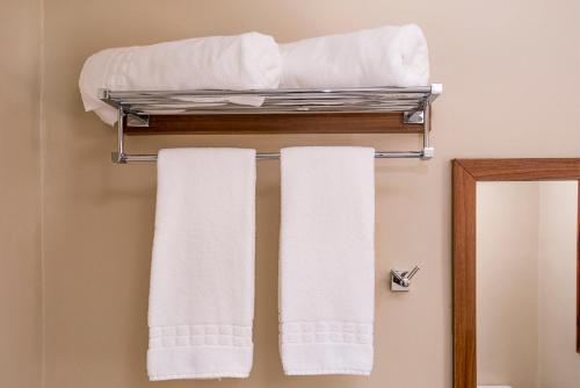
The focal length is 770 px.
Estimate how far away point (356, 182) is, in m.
1.387
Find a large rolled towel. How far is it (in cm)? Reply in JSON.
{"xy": [181, 67], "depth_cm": 134.7}
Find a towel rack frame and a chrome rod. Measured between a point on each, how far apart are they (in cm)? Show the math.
Towel rack frame: pixel (274, 114), depth ≈ 149.8 cm
Chrome rod: pixel (268, 156), depth ≈ 140.7 cm
Gap across the image ≈ 8.6 cm
Depth gap = 149.8 - 140.7 = 9.1 cm
Total distance = √(gap across the image² + depth gap²) = √(8.6² + 9.1²) = 12.5 cm
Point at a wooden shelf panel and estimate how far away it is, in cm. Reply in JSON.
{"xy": [275, 124], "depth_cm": 149.7}
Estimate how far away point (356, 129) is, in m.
1.491
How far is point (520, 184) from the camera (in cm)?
146.3
